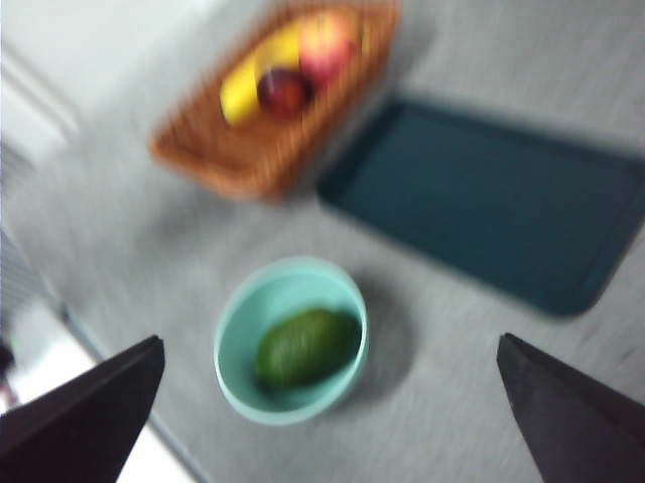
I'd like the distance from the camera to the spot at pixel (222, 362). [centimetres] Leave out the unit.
33.3
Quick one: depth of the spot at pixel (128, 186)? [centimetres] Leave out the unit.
59.1
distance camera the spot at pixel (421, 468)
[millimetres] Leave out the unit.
311
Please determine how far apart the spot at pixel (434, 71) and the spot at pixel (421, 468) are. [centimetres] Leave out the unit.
40.7
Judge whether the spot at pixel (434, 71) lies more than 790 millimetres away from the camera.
Nope.
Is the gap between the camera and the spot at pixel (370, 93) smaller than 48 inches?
Yep.
